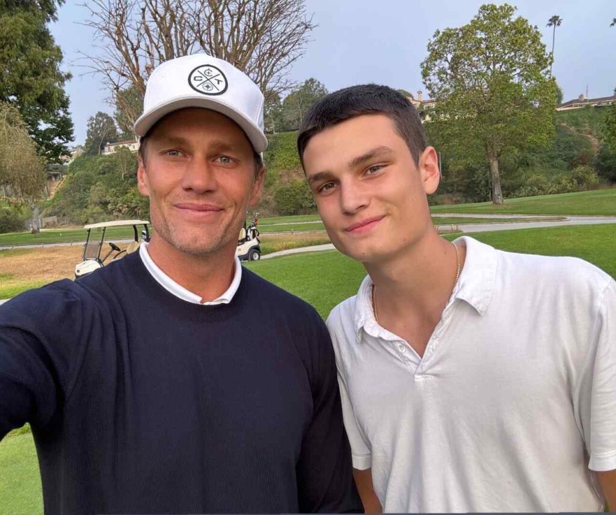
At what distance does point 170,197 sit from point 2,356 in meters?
0.70

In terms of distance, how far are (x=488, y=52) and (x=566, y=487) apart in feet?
95.0

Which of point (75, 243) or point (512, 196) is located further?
point (512, 196)

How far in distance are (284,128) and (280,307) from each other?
6548cm

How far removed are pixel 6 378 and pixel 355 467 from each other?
1.16 m

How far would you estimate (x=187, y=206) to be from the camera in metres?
1.64

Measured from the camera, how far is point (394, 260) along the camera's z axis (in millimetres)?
1630

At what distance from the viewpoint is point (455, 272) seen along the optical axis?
1672 millimetres

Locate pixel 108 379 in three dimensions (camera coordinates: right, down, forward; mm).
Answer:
(-519, 317, 1301)

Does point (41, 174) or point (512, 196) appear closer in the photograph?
point (41, 174)

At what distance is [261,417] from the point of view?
4.66ft

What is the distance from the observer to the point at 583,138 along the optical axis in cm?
4816

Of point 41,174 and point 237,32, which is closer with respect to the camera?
point 237,32

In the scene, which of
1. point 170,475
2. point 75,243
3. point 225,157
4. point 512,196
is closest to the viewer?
point 170,475

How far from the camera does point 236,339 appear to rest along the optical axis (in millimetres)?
1509

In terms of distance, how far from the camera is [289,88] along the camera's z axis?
1490cm

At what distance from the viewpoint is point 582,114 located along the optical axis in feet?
173

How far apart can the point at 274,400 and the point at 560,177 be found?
46.6m

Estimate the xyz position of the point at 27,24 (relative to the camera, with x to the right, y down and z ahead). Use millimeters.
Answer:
(-11756, -9740, 20938)

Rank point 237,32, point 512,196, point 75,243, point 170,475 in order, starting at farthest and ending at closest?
point 512,196
point 75,243
point 237,32
point 170,475

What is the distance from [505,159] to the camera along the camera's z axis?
41.9 metres

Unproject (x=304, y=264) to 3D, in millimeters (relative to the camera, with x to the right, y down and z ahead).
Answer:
(-76, 159, 11469)

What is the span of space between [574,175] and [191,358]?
46591 mm
